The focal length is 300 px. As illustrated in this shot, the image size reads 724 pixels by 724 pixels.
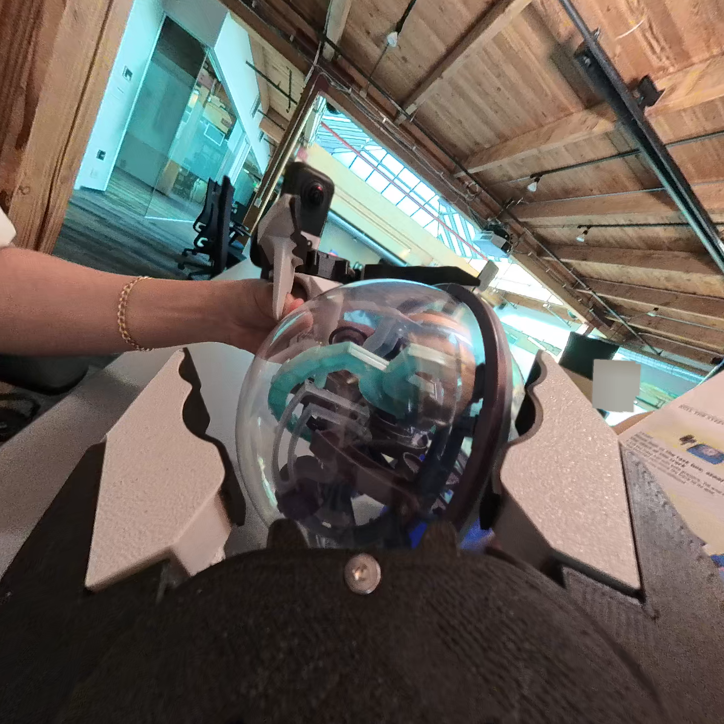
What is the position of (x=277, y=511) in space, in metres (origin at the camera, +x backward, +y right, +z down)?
(-0.133, -0.037, 0.066)

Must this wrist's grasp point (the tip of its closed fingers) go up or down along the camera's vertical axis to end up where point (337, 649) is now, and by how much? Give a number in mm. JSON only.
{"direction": "down", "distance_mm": 54}

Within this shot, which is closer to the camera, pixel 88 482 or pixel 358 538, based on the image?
pixel 88 482

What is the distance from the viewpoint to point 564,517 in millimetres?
62

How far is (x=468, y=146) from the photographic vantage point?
183.13 inches

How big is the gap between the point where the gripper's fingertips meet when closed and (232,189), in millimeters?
1356

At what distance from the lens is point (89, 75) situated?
56.7cm

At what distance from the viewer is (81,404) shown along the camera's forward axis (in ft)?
0.846

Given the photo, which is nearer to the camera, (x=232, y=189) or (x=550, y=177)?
(x=232, y=189)

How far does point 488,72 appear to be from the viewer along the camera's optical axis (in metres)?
3.245

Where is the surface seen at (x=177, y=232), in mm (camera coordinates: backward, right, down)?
(-4890, -2966, -2091)

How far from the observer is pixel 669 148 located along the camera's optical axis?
285.0cm

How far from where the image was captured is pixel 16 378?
29.6 cm

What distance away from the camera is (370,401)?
13.0 cm

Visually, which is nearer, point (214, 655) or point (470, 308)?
point (214, 655)

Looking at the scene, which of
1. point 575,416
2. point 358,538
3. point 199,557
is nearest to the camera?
point 199,557

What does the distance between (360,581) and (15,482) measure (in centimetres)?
25.2

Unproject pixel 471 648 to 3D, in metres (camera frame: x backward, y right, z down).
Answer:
(-0.042, 0.015, 0.040)

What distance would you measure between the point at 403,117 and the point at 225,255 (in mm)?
4677

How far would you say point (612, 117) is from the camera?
264.7cm

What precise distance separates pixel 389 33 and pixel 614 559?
5182 millimetres

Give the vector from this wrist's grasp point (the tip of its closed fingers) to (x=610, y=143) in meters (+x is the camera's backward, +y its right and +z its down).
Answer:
(-2.999, 2.580, -2.256)

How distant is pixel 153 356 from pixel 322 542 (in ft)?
1.157

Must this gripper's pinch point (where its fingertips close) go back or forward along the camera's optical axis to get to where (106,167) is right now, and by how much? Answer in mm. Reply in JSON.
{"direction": "forward", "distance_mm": 3889}

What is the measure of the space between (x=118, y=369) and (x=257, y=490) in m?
0.279

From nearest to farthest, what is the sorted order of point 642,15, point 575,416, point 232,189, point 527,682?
point 527,682 < point 575,416 < point 232,189 < point 642,15

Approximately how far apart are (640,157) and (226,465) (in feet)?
15.333
